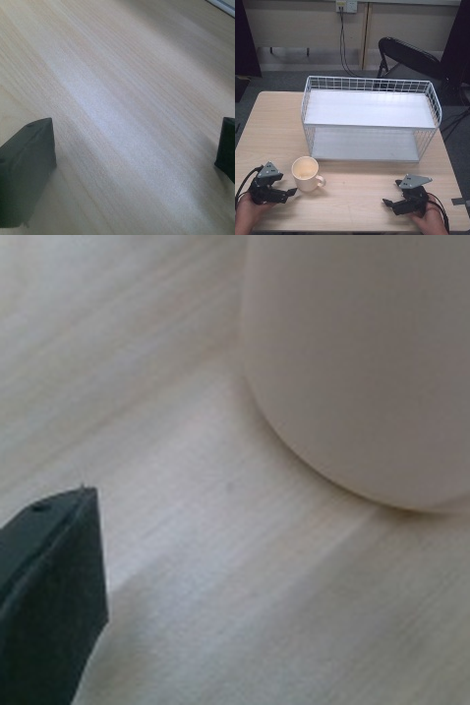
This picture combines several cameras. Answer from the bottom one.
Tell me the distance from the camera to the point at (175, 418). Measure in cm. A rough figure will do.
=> Its depth is about 14 cm.
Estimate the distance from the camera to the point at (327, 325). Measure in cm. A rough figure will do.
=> 10 cm or so.
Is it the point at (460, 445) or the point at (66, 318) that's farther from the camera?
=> The point at (66, 318).
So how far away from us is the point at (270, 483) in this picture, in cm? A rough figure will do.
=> 13 cm, roughly.
